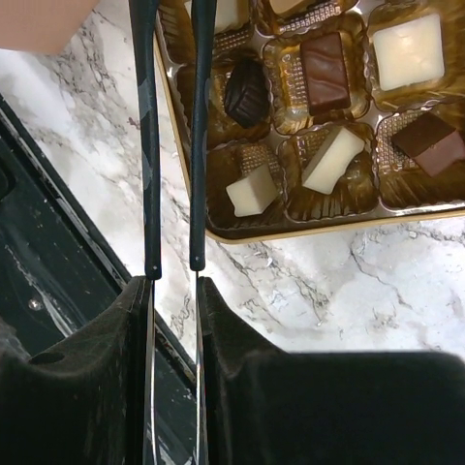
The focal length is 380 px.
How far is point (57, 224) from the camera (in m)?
0.302
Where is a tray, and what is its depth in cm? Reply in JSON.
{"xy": [384, 189], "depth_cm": 18.3}
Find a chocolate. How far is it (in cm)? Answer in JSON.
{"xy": [325, 75], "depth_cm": 18.0}
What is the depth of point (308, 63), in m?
0.182
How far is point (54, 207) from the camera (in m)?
0.299
